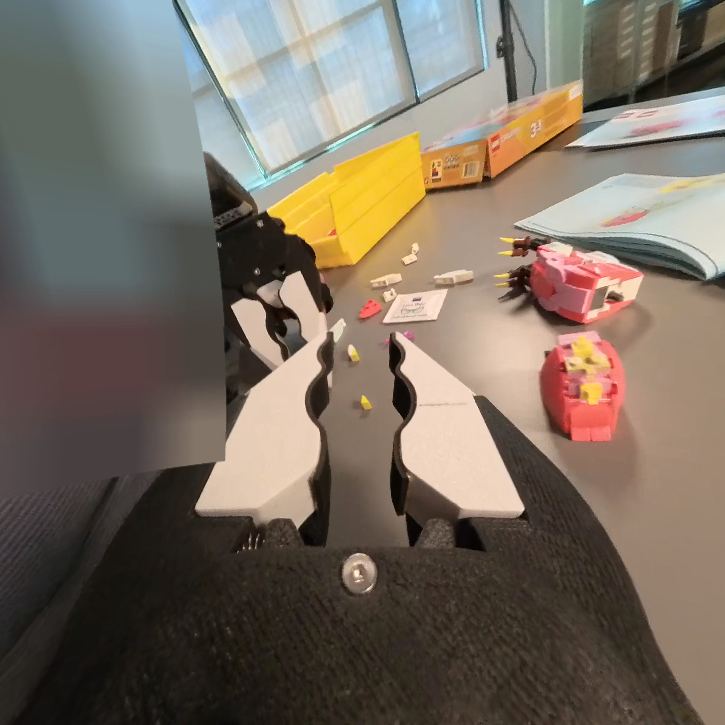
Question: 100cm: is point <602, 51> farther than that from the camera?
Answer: yes

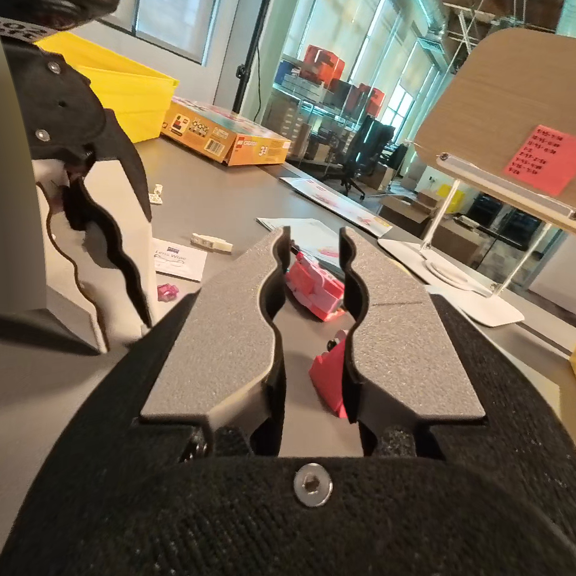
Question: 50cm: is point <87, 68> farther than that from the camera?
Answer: no

